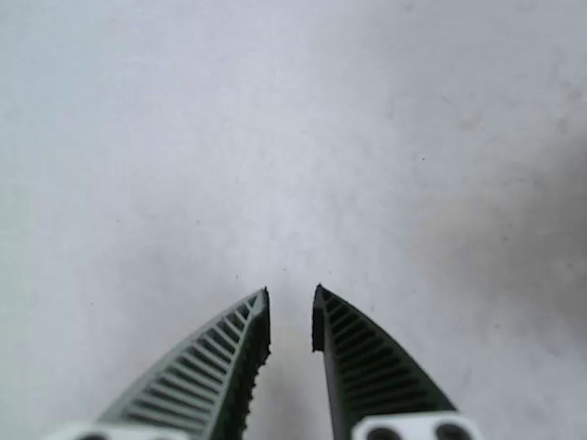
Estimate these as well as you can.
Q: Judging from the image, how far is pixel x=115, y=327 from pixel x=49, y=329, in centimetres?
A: 4.0
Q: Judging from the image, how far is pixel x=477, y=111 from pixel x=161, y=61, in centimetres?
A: 18.0
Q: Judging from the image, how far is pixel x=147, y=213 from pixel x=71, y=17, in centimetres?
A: 16.1
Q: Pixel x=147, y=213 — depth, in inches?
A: 8.9
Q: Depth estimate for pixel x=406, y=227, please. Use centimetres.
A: 19.4
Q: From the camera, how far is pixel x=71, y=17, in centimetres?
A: 28.0
